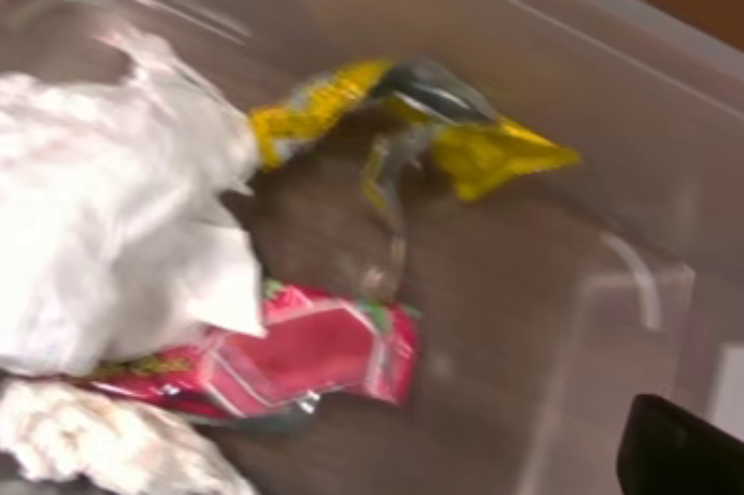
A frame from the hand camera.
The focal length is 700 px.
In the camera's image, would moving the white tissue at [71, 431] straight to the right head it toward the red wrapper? yes
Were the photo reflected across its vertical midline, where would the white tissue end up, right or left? right
